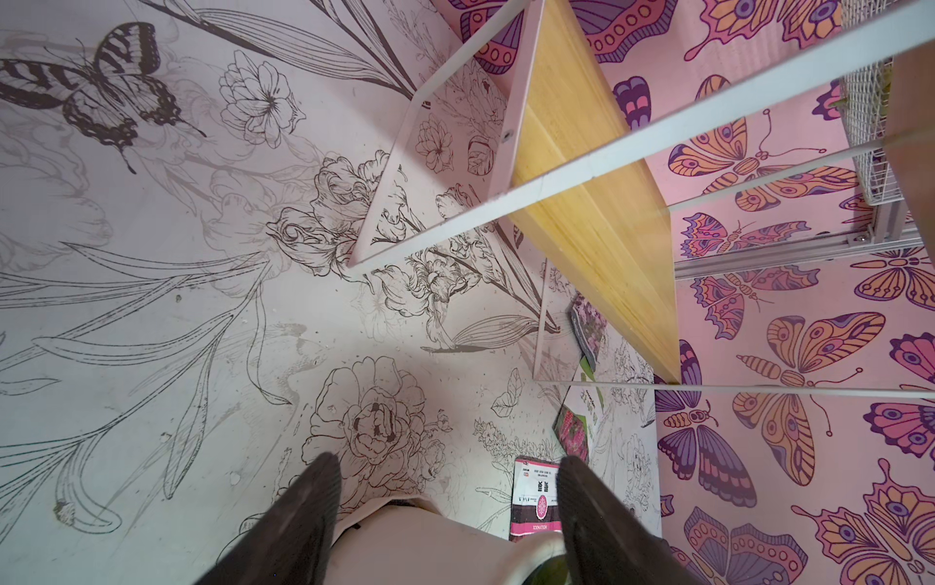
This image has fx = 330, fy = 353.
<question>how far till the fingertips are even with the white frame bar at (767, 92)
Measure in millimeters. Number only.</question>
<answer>45</answer>
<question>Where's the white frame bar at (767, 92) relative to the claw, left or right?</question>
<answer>right</answer>
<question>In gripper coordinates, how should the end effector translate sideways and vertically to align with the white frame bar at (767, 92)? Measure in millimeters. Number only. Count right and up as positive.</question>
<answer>(90, 92)</answer>
